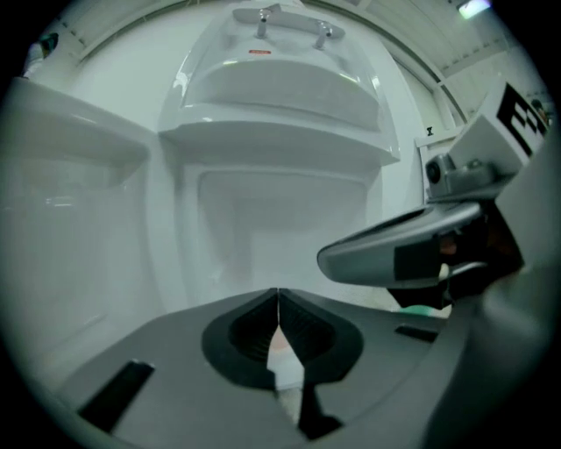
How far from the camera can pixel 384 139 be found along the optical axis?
12.0 cm

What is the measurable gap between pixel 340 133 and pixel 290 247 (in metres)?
0.268

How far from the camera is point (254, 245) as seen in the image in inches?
12.23

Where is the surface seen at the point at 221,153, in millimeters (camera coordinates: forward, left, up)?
(129, 65, 79)

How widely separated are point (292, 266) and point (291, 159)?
0.874ft

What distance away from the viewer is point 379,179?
17.5cm

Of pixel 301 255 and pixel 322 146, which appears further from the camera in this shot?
pixel 301 255

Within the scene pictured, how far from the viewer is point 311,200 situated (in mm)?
308

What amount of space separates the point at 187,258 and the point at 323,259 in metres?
0.143

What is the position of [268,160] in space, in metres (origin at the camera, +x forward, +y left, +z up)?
(0.142, 0.013, 0.073)

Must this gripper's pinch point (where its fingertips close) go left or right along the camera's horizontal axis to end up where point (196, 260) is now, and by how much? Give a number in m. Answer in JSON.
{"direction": "left", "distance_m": 0.107}

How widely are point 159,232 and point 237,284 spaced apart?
0.248 m

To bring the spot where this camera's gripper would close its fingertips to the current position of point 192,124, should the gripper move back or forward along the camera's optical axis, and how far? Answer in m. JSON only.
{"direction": "back", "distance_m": 0.023}

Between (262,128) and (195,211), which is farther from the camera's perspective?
(195,211)

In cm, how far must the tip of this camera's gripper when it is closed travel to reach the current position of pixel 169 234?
12.8

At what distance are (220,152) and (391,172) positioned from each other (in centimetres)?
70.8

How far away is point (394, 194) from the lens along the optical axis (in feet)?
1.647

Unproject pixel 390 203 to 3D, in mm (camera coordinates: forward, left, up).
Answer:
(501, -506, 101)

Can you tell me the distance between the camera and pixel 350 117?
0.343 ft

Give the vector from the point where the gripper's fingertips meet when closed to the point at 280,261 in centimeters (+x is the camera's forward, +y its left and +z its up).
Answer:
(21.9, 0.8, -4.0)

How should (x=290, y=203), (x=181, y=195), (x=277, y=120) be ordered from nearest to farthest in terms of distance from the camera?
1. (x=277, y=120)
2. (x=181, y=195)
3. (x=290, y=203)

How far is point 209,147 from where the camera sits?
4.79 inches

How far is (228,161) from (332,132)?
11.3 centimetres

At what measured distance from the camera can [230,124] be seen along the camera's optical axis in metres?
0.096

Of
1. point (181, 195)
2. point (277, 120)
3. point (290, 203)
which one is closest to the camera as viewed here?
point (277, 120)

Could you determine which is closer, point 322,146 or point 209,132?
point 209,132

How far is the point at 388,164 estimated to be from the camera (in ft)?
0.504
